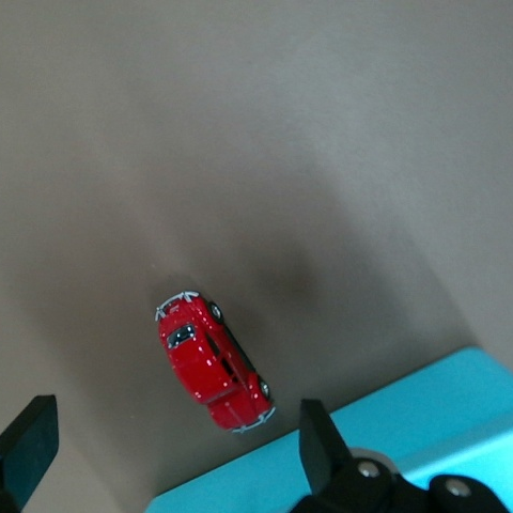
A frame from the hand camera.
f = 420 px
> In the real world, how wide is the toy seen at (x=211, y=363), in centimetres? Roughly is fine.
5 centimetres
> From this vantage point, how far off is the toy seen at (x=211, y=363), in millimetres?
285 millimetres
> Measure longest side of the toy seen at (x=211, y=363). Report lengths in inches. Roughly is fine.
4 inches
